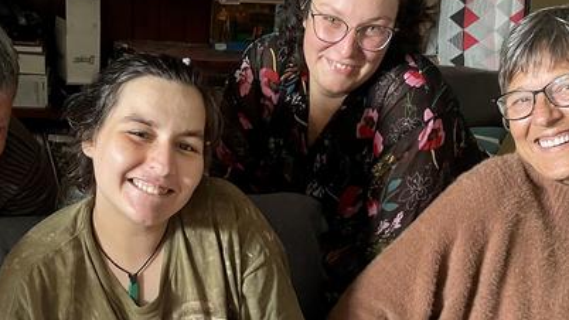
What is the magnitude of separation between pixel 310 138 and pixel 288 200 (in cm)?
28

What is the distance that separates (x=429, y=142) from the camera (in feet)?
5.87

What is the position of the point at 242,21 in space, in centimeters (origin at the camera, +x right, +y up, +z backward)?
(-16, 54, -335)

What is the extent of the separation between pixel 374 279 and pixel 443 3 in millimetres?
2066

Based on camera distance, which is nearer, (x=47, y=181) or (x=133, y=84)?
(x=133, y=84)

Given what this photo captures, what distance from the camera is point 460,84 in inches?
112

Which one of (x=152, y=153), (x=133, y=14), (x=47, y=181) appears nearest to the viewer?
(x=152, y=153)

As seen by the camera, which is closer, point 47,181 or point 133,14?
point 47,181

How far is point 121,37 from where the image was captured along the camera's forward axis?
3.41 metres

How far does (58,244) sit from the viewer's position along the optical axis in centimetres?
133

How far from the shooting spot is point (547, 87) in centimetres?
141

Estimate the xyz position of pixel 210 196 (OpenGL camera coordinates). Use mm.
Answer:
(-128, -62, -1456)

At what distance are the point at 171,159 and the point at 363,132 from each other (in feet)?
2.21

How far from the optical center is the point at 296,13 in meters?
1.92

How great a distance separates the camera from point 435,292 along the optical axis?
148 cm

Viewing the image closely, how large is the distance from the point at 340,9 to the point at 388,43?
0.44 ft

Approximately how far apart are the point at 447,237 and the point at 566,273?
0.22 m

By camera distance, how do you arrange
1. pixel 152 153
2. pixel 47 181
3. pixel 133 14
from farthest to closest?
1. pixel 133 14
2. pixel 47 181
3. pixel 152 153

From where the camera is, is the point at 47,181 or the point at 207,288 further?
the point at 47,181

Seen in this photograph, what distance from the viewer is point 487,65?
3339 mm

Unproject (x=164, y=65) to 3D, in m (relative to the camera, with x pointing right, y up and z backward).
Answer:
(-0.19, 0.15, -1.36)

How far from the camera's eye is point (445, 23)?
335cm

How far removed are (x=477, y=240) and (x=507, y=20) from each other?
2.05 meters
